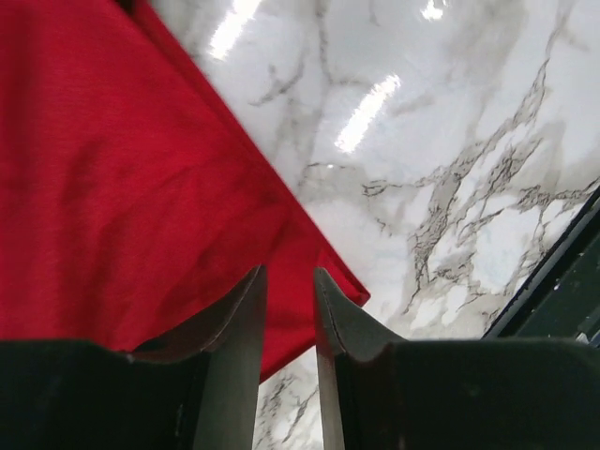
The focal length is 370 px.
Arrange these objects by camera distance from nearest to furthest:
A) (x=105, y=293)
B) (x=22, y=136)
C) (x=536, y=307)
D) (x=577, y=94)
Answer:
(x=22, y=136) → (x=105, y=293) → (x=577, y=94) → (x=536, y=307)

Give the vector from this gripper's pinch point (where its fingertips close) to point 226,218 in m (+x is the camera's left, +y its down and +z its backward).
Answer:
(0.031, -0.024, -0.033)

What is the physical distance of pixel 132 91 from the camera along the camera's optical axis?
160 mm

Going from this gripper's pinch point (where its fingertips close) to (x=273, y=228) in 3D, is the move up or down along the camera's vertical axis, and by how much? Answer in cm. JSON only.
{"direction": "up", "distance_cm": 1.9}

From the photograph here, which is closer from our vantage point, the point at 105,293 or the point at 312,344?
the point at 105,293

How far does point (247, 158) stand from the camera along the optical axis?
176 mm

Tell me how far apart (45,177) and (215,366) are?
14.4cm

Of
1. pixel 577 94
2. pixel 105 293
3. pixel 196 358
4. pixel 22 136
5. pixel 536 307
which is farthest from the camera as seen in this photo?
pixel 536 307

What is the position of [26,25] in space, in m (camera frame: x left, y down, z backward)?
(0.111, -0.082, -0.147)

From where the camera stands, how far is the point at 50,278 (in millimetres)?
174

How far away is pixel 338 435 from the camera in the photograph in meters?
0.07

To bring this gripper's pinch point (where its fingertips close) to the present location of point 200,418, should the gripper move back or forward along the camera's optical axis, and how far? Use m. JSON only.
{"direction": "back", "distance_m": 0.089}

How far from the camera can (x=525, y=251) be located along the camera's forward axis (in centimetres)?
22.7

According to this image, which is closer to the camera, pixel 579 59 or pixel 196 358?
pixel 196 358

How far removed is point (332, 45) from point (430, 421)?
176mm

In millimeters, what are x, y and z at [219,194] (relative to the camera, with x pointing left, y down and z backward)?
(40, -17, -179)

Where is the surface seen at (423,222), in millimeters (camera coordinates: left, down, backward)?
(-68, -4, -207)

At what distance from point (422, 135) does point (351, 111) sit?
0.04m

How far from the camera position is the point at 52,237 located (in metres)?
0.17

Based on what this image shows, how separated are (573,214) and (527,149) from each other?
5.7cm

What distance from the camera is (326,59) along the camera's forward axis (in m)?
0.17

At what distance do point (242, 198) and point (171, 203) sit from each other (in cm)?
3.4

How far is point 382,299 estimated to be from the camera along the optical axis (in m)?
0.22

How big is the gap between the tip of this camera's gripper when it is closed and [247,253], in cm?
4.6

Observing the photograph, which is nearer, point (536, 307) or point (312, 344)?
point (312, 344)

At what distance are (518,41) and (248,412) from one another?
0.21 m

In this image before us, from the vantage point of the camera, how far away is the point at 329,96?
178mm
